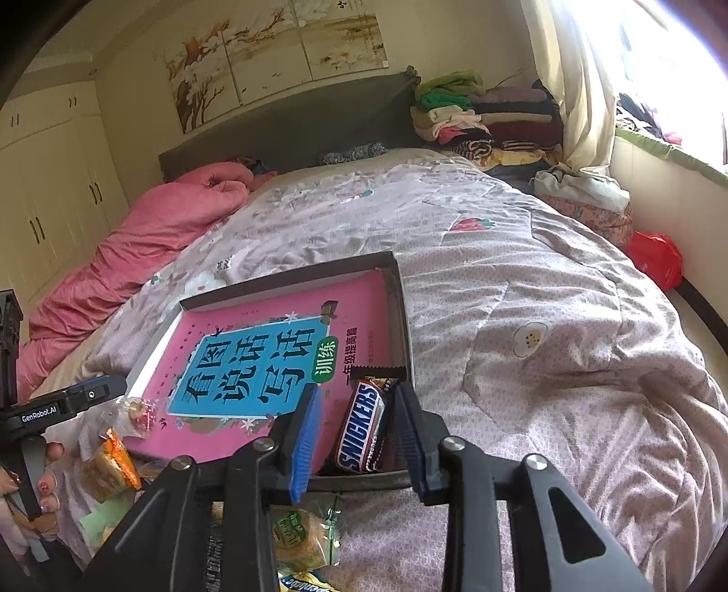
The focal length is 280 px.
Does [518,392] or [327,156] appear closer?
[518,392]

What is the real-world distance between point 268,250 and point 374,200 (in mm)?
287

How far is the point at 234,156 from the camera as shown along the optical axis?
1.72 meters

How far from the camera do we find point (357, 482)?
12.5 centimetres

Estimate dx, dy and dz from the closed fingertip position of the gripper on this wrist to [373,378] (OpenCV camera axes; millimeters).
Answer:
(7, 3, 52)

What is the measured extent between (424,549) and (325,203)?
704 mm

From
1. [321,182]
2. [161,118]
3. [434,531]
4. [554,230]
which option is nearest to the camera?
[434,531]

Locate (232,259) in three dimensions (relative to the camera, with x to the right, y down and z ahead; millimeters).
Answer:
(-234, -107, 466)

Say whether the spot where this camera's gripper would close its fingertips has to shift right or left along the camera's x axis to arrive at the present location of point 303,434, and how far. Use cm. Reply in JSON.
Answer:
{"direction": "left", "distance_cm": 2.0}

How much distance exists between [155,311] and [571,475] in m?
0.56

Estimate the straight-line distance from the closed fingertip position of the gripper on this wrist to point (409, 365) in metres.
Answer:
0.05

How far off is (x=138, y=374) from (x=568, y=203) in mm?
1516

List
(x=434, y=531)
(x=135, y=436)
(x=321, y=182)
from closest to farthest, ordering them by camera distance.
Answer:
(x=434, y=531) → (x=135, y=436) → (x=321, y=182)

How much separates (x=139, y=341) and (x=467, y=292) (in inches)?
16.65

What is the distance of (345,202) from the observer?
0.65 m

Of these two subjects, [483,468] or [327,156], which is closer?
[483,468]

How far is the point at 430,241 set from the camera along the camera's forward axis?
367 mm

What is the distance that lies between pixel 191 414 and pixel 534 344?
294 mm

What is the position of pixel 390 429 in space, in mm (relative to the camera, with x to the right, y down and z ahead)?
(18, 68, 162)

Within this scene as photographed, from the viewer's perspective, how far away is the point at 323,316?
0.28 m

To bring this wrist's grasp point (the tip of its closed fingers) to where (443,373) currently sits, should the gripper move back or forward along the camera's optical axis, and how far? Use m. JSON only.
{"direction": "forward", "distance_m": 0.063}

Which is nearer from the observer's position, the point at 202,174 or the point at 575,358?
the point at 575,358

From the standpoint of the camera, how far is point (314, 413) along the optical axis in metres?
0.10

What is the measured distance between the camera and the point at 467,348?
0.639ft

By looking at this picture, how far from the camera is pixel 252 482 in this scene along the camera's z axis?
0.06m

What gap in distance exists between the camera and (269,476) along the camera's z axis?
0.220 ft

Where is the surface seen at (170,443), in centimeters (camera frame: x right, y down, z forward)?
(-17.1, 11.2, 19.0)
